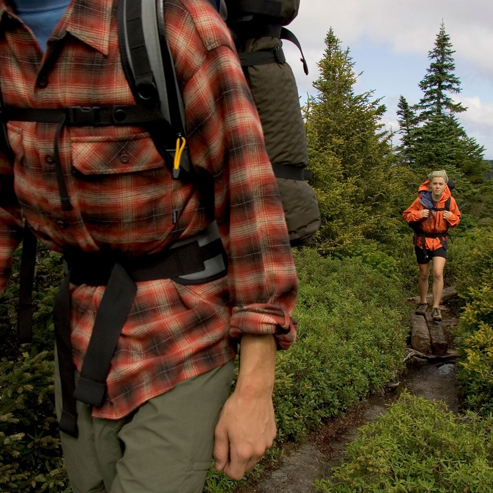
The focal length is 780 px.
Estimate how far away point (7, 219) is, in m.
1.602
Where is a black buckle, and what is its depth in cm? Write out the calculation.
Pixel: (83, 116)
Edges: (67, 116), (98, 116)
Span in pixels = 98 − 67 = 31 px
Actual span ≈ 5.4 cm
Distance from the camera = focal length × actual span / span in pixels = 780 × 5.4 / 31 = 135.9 cm
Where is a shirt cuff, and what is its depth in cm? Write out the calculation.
Pixel: (264, 323)
Edges: (231, 316), (295, 330)
Span in pixels = √((295 − 231)² + (330 − 316)²) = 66 px
Actual span ≈ 11.3 cm
Distance from the camera = focal length × actual span / span in pixels = 780 × 11.3 / 66 = 133.5 cm
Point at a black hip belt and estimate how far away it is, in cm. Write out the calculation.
Pixel: (118, 305)
Edges: (60, 428), (214, 221)
Span in pixels = √((214 − 60)² + (428 − 221)²) = 258 px
Actual span ≈ 47.5 cm
Distance from the camera = focal length × actual span / span in pixels = 780 × 47.5 / 258 = 143.6 cm
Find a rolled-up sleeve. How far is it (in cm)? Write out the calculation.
Pixel: (243, 198)
Edges: (211, 50), (280, 346)
Span in pixels = √((280 − 211)² + (346 − 50)²) = 304 px
Actual span ≈ 52.3 cm
Distance from the camera = focal length × actual span / span in pixels = 780 × 52.3 / 304 = 134.2 cm
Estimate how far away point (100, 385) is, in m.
1.397
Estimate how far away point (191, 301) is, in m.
1.423
